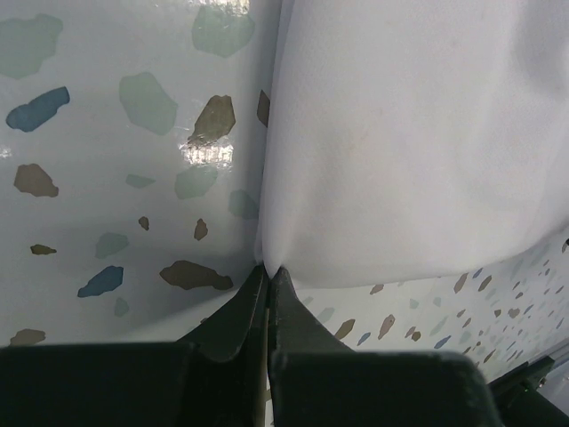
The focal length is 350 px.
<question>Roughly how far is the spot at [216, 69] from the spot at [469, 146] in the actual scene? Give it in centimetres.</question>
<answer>About 12.1 cm, straight-line.</answer>
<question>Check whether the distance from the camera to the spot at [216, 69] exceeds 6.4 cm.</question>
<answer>Yes</answer>
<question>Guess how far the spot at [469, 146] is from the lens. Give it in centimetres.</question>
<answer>Around 16.1 cm.</answer>
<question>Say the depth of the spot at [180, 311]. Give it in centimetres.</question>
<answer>I'd estimate 13.9 cm.</answer>
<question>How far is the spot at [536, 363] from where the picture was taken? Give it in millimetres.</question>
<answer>It's about 488 mm away.</answer>
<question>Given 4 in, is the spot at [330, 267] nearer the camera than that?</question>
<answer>No</answer>
